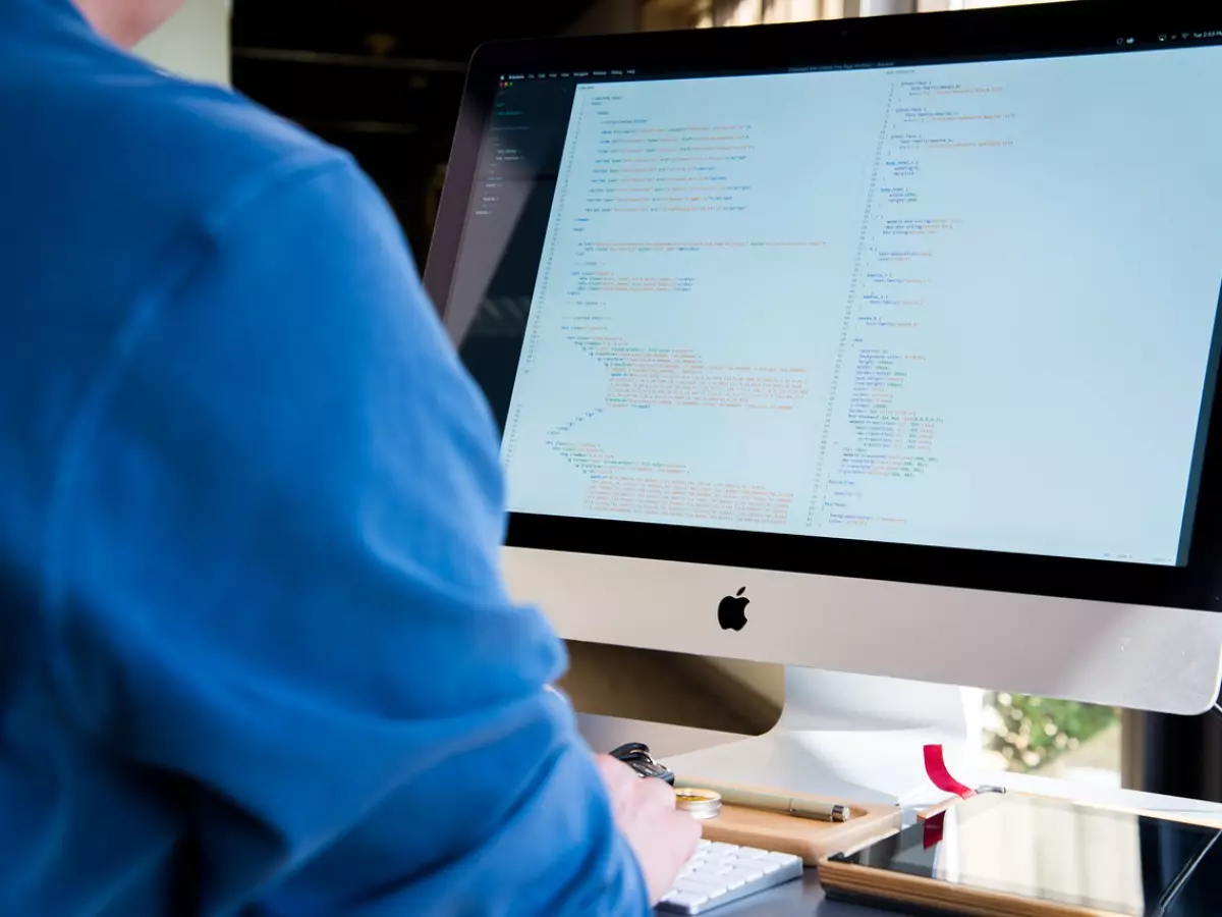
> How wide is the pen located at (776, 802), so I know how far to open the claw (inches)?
About 0.4 inches.
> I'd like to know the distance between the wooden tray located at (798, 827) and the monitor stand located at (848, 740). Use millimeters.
About 236 millimeters.
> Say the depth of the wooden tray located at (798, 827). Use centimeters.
About 126.5 centimeters.
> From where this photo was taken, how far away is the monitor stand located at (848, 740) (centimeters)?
About 149.4 centimeters.
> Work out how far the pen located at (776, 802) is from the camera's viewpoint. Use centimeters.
About 132.3 centimeters.
